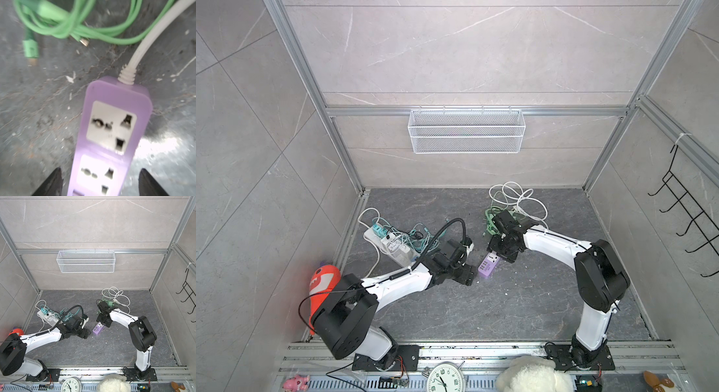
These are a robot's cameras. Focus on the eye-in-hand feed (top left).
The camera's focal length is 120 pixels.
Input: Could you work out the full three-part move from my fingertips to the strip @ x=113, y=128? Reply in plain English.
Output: In the end effector's own frame, reaching the strip @ x=113, y=128 takes a move of 1.0 centimetres right, 3.3 centimetres up and 1.2 centimetres forward.
